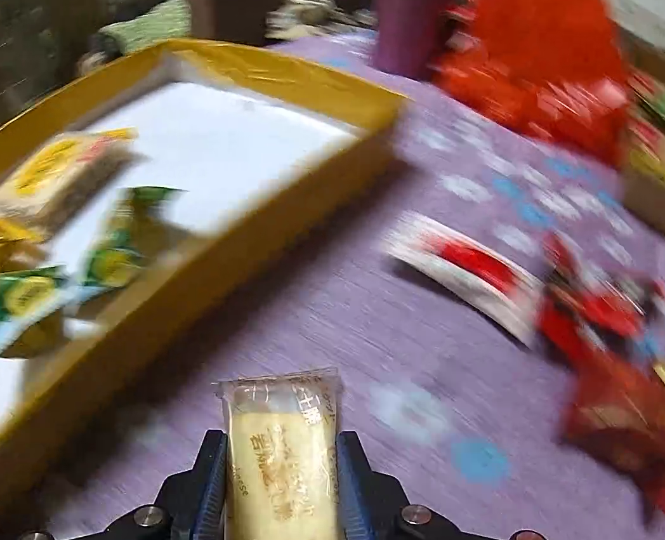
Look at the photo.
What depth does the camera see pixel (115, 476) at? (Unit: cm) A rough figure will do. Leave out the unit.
10
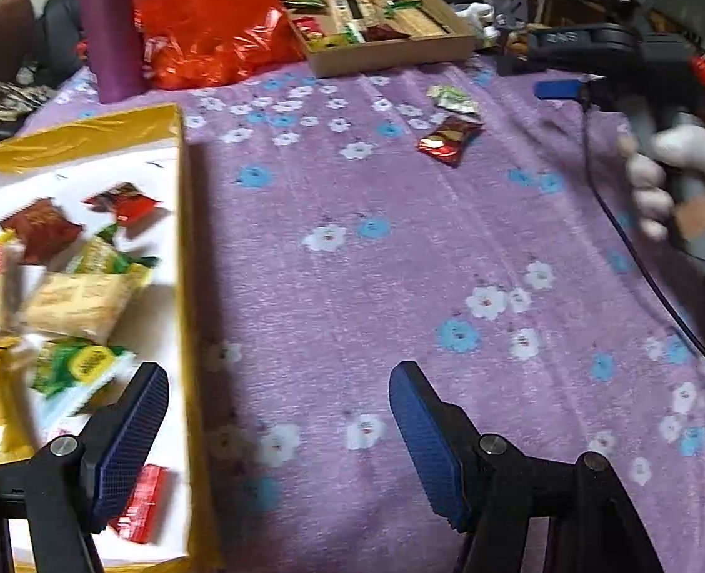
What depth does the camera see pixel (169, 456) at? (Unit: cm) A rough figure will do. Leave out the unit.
15
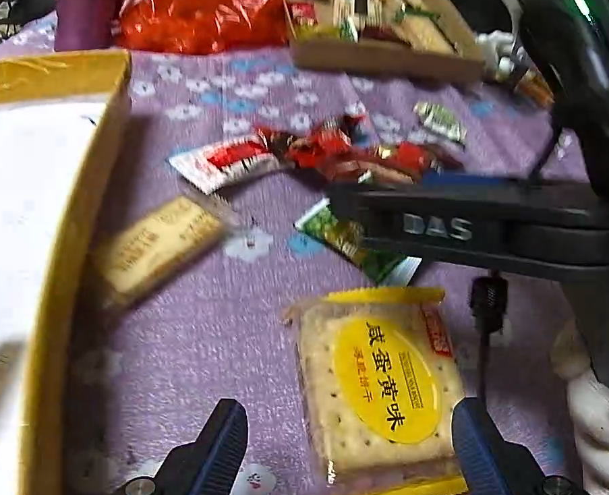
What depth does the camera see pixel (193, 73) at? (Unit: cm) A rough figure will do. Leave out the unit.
33
